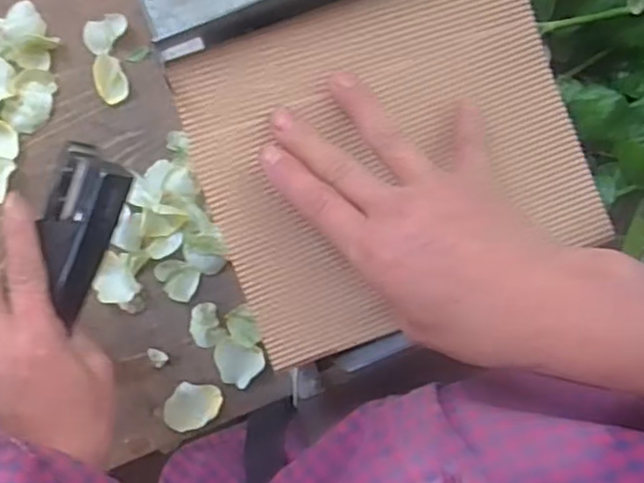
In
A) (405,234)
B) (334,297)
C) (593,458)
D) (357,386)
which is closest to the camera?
(593,458)

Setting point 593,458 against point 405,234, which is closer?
point 593,458

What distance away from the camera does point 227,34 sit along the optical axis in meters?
0.38

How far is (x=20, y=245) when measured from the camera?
15.01 inches

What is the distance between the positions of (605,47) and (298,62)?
0.651 ft

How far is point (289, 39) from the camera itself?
39.2cm

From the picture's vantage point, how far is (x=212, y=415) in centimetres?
55.1

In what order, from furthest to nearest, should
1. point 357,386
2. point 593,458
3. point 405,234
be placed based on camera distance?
point 357,386
point 405,234
point 593,458

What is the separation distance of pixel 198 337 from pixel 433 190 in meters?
0.28

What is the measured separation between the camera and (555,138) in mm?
408

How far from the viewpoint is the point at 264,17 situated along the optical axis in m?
0.38

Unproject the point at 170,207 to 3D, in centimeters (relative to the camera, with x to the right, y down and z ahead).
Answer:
(-11.7, -2.7, 52.5)

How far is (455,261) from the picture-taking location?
314 mm

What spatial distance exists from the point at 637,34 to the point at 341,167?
0.716ft

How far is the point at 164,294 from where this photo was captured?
0.54m

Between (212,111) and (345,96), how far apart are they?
74 millimetres

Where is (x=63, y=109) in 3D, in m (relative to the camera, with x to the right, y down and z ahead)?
(-0.198, -0.101, 0.517)

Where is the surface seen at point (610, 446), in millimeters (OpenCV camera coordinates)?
(114, 81, 287)

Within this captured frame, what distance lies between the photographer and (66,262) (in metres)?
0.37

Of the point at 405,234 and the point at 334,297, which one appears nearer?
the point at 405,234

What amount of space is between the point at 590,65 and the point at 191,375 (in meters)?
0.37

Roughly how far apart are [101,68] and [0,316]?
22.5 cm
